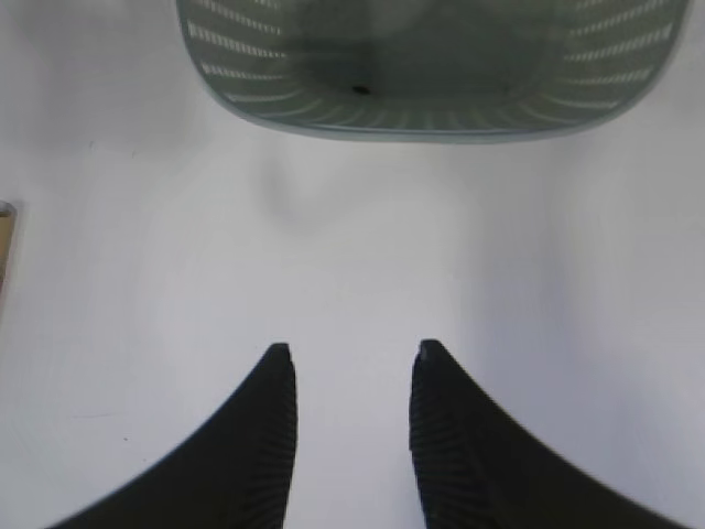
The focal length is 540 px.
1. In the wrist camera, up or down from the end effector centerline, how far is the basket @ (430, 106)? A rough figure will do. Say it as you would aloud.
up: thirty millimetres
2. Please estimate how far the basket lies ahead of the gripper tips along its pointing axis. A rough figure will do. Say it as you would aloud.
one hundred forty-three millimetres
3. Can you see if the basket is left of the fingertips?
no
